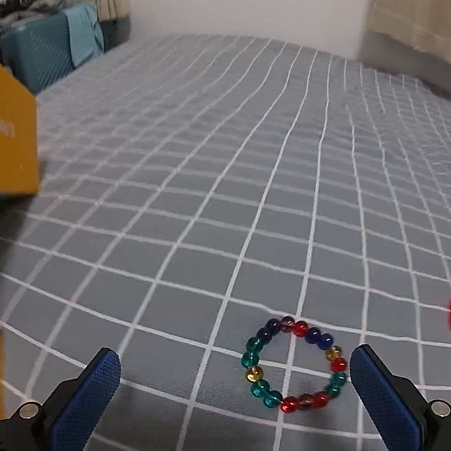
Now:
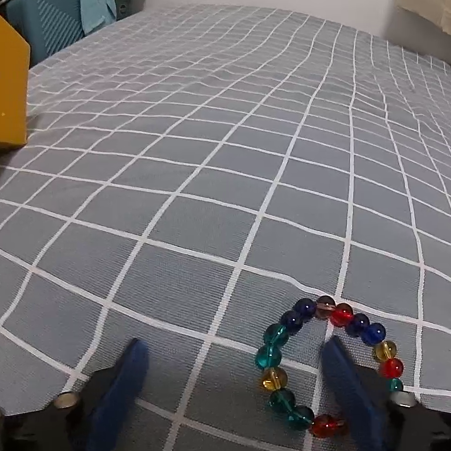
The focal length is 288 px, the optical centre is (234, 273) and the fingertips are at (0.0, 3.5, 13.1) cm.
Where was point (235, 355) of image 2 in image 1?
[227, 358]
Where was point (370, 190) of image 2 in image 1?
[328, 229]
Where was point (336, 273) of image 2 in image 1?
[296, 299]
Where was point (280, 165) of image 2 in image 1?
[256, 213]
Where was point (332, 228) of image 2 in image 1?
[294, 265]
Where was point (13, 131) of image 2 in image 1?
[31, 183]
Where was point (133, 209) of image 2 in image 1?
[145, 257]
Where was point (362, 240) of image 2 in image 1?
[318, 272]
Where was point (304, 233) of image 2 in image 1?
[272, 272]
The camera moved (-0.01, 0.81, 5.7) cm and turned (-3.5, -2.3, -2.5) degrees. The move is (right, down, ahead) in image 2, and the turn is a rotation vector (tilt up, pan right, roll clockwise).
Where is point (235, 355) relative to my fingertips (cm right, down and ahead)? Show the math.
Match in image 1: (227, 358)
Lens distortion: too large to triangulate
Depth ≈ 10.8 cm
Right of the camera = (x − centre x) × depth ÷ focal length = (235 − 234) × 10.8 ÷ 288 = 0.0 cm
Down from the camera = (y − centre y) × depth ÷ focal length = (355 − 273) × 10.8 ÷ 288 = 3.1 cm
From the fingertips = (right, down, depth) − fingertips = (0.0, 3.1, 10.8) − (0.0, 3.5, 13.1) = (0.0, -0.4, -2.3) cm
Would closing now pinch that exact spot? yes
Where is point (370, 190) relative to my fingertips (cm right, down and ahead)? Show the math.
Match in image 1: (328, 229)
Lens distortion: too large to triangulate
Depth ≈ 18.4 cm
Right of the camera ≈ 9.7 cm
Down from the camera ≈ -6.0 cm
From the fingertips = (right, down, depth) − fingertips = (9.7, -6.0, 18.4) − (0.0, 3.5, 13.1) = (9.7, -9.5, 5.3) cm
Would closing now pinch that exact spot? no
